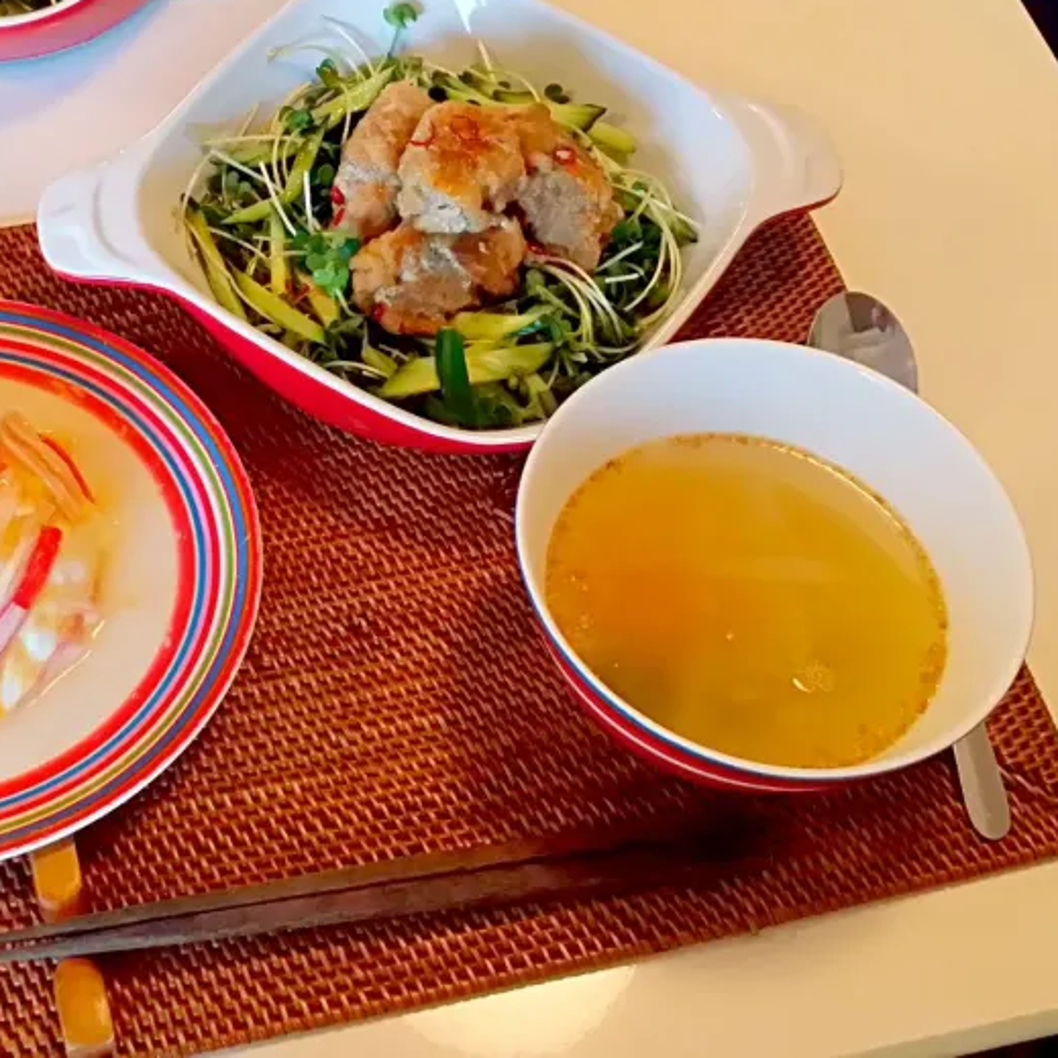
Question: In the real world, how wide is the metal spoon near (900, 363)? Answer in a sentence.
Answer: The metal spoon near (900, 363) is approximately 34 mm in width.

Question: How far is the metal spoon near (900, 363) from the striped ceramic plate near (33, 747)? Answer in a sentence.
Answer: The straight-line distance between the metal spoon near (900, 363) and the striped ceramic plate near (33, 747) is 271 mm.

Question: Which is closest to the camera between the wooden chopstick near (386, 893) and the metal spoon near (900, 363)? Answer in a sentence.
Answer: In the comparison between the wooden chopstick near (386, 893) and the metal spoon near (900, 363), the closer to the camera is the wooden chopstick.

Question: From this vantage point, how far off is the striped ceramic plate near (33, 747)? Answer in a sentence.
Answer: The striped ceramic plate near (33, 747) lies at roughly 504 mm from the camera.

